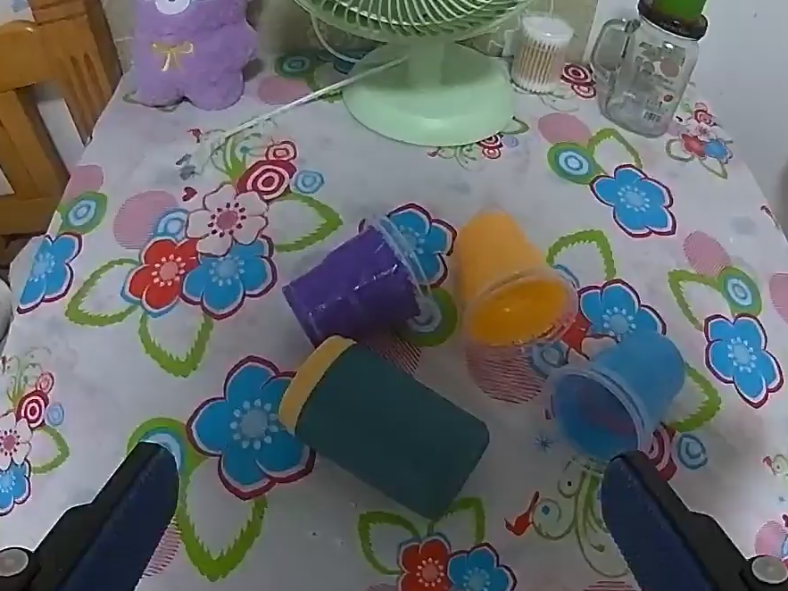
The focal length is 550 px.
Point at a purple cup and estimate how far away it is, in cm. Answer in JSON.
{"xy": [364, 289], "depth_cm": 33.3}
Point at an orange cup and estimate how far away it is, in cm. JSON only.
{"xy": [518, 297], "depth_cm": 33.8}
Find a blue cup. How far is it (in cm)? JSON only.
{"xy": [637, 370], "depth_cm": 29.8}
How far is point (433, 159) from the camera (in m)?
0.49
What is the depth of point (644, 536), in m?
0.09
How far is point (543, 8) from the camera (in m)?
0.55
